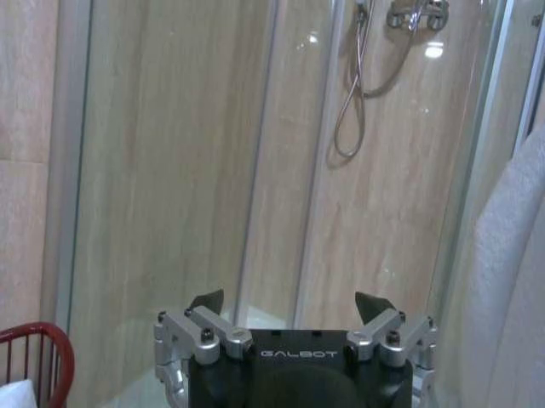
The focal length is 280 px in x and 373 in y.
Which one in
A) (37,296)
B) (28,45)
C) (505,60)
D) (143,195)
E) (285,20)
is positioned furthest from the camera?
(285,20)

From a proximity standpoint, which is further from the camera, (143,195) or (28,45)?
(143,195)

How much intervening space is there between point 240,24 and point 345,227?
694mm

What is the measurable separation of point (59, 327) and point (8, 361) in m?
0.069

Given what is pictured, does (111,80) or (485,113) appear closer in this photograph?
(111,80)

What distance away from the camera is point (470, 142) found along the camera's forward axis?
3.211 feet

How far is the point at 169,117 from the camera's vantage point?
28.46 inches

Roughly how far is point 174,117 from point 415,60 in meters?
0.876

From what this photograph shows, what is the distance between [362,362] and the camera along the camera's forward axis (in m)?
0.126

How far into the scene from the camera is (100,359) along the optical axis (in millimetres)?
595

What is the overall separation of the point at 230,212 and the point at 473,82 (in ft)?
3.088

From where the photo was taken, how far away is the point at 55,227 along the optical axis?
1.574 ft

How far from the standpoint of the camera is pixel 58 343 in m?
0.443

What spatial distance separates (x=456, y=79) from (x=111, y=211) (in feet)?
3.736

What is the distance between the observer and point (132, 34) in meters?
0.594

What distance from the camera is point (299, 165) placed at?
116.8 centimetres

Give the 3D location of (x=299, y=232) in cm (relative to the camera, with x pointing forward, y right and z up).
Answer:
(116.4, 9.2, -8.0)

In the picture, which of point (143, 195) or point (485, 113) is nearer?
point (143, 195)

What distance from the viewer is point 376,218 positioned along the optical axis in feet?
3.513

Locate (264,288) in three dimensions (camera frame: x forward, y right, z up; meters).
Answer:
(1.210, -0.057, -0.268)

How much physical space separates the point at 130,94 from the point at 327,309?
892 mm

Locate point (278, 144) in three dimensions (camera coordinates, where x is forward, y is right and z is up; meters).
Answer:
(1.199, 0.007, 0.202)

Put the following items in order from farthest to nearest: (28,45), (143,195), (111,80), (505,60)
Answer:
(505,60), (143,195), (111,80), (28,45)
